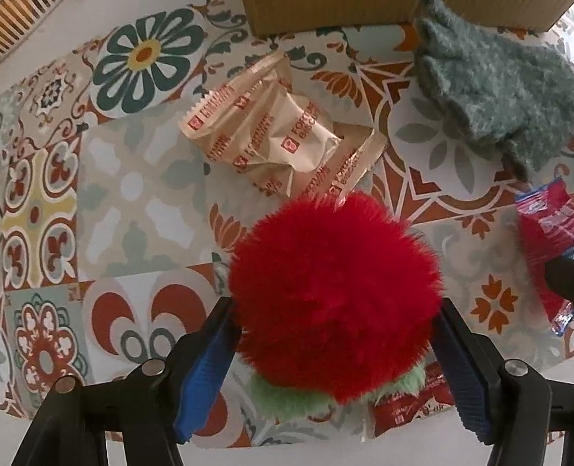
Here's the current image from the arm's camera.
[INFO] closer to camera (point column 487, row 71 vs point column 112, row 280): Point column 487, row 71.
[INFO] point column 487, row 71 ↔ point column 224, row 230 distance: 6 inches.
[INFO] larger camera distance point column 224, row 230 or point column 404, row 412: Point column 224, row 230.
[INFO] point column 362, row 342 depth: 3 inches.
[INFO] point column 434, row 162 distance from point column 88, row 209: 8 inches.
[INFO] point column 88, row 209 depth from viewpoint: 7 inches.
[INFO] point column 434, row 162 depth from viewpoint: 6 inches.
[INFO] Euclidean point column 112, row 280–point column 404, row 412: 6 inches.
